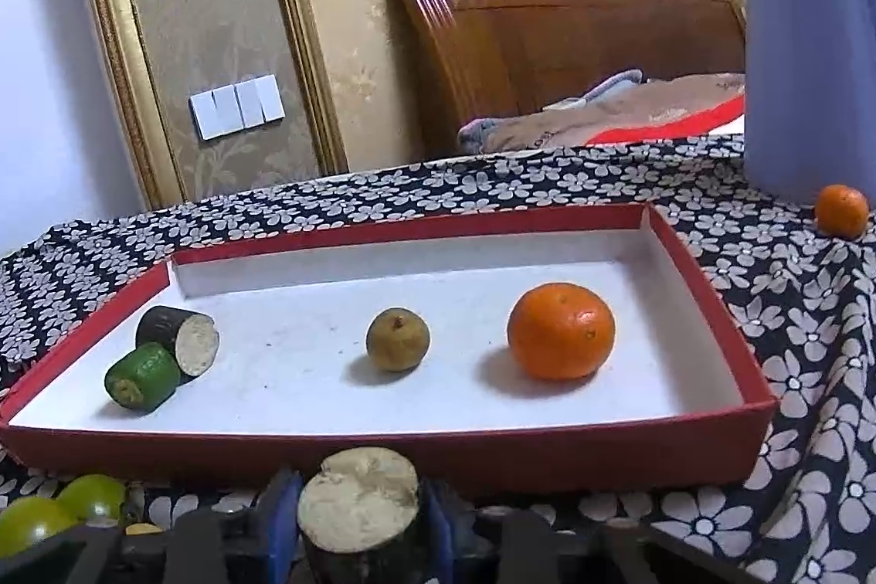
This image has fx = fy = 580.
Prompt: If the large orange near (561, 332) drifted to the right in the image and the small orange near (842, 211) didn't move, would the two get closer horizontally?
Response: Yes.

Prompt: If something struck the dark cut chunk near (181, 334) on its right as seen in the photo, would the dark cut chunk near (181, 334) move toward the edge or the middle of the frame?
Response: The edge.

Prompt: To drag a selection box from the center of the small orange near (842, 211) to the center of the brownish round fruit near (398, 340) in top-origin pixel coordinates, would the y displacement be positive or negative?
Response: Positive.

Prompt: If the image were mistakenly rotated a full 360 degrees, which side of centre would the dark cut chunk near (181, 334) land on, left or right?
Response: Left.

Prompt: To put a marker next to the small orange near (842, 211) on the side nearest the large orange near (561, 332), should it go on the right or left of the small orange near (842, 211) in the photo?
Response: Left.

